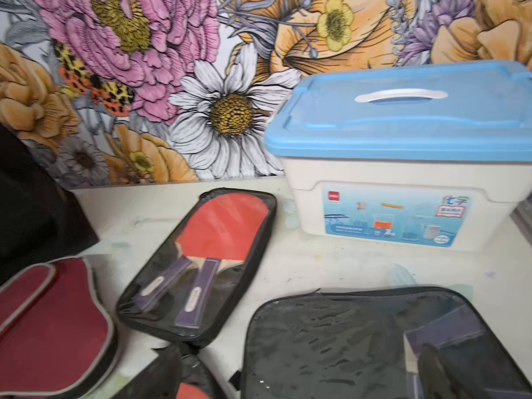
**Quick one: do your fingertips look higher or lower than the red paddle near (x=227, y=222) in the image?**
lower

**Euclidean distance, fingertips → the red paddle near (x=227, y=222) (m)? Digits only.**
0.365

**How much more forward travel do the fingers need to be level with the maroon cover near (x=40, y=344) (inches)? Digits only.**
5.5

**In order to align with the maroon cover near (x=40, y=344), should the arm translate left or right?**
left

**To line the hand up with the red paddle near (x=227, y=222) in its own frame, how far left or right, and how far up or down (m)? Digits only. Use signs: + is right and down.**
(-0.132, 0.110)

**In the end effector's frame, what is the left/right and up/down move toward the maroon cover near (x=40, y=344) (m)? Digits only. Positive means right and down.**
(-0.332, 0.182)

